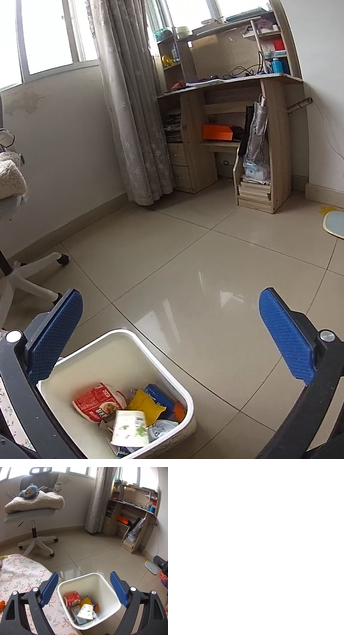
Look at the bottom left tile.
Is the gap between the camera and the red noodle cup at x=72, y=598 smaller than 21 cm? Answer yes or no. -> No
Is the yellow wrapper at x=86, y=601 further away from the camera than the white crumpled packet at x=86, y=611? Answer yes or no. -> Yes
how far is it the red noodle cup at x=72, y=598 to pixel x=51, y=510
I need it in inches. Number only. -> 24.5
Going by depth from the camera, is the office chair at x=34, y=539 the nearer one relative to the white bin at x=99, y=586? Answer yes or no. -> No
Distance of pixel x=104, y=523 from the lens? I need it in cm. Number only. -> 144.0
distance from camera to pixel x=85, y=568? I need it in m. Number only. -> 0.765
